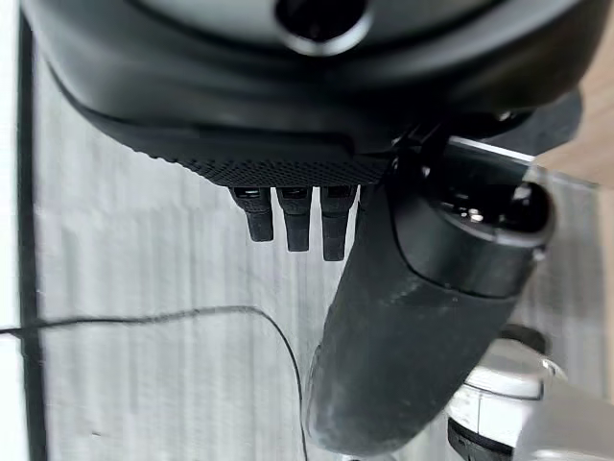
- How far is pixel column 496, row 364 from where the picture was taken? Answer in centimetres. Just the number.
= 28.6
- What is the distance between pixel column 16, row 307 and pixel column 488, row 426, measured point to point? Answer in centimetres. Just the number.
= 84.5
- How far from the camera would you say pixel column 488, row 426 is? Answer in centimetres. Just the number.
= 27.5
- What's the camera's distance to pixel column 26, row 156? Answer in centimetres. Just the number.
= 61.0
- between pixel column 596, row 297 and pixel column 354, row 422 which is further from camera
= pixel column 596, row 297
